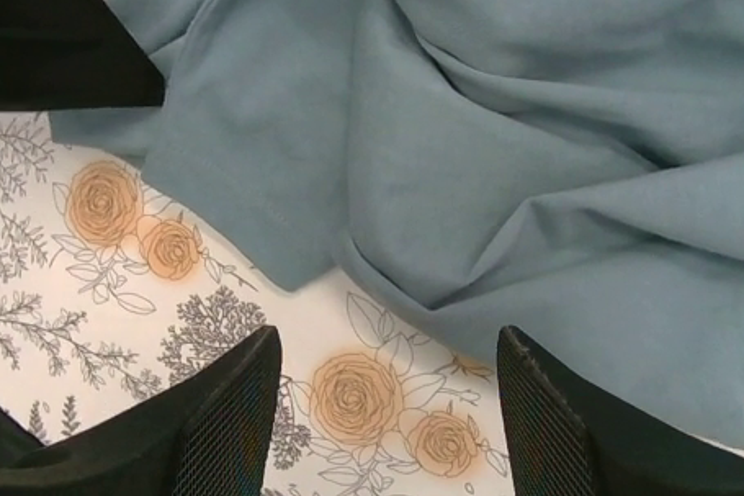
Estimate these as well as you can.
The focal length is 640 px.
Operator: The cloth at (591, 103) sideways from the fingers: how far? Answer in metres.
Robot: right by 0.066
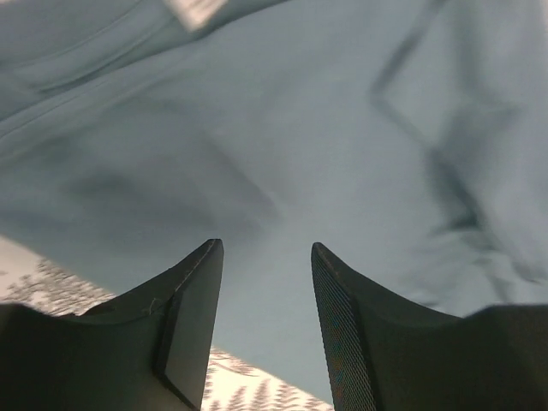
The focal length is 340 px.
Operator: The white label at (194, 13) sideways from the fingers: how far? Answer in metres.
Robot: left by 0.028
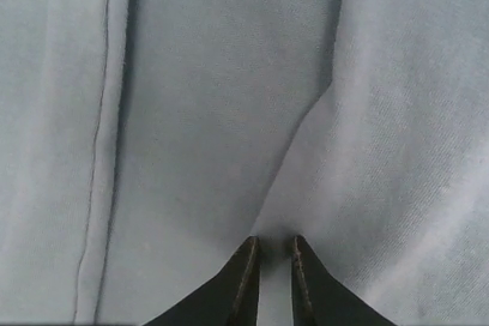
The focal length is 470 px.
Operator: The cloth at (410, 80) sideways from the fingers: how far? Answer in metres.
Robot: right by 0.034
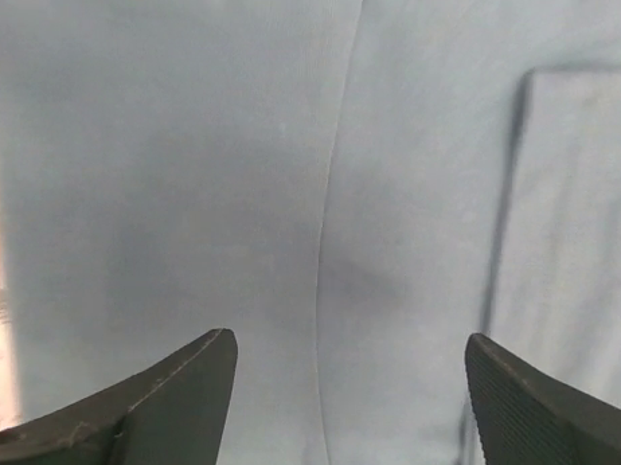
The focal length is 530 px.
Operator: The cloth at (359, 160) sideways from the fingers: how far? Answer in metres.
Robot: right by 0.004
